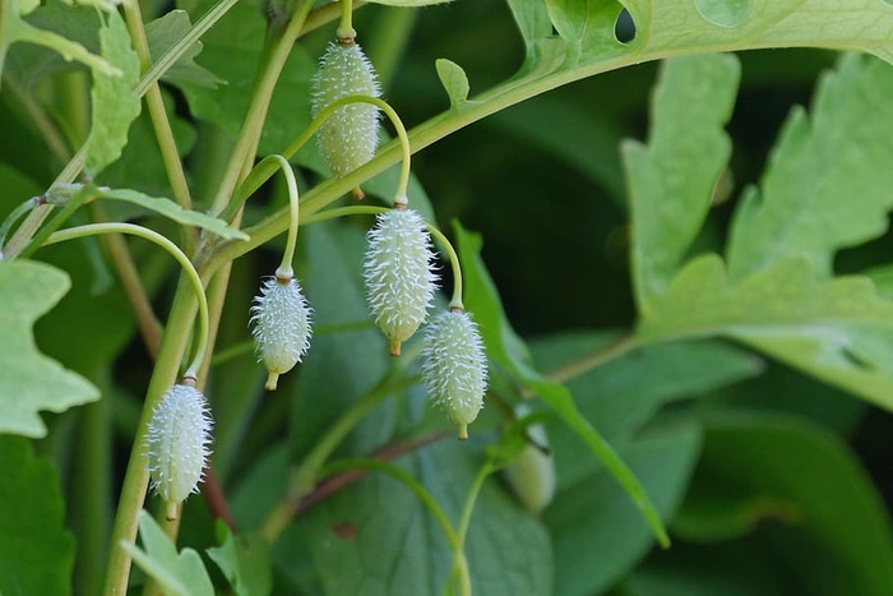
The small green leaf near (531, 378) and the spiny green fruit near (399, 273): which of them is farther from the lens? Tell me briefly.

Probably the small green leaf.

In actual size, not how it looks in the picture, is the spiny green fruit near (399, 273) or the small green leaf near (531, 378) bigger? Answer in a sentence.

The small green leaf is bigger in reality.

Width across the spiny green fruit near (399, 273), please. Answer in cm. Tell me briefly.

Around 1.1 cm, I'd say.

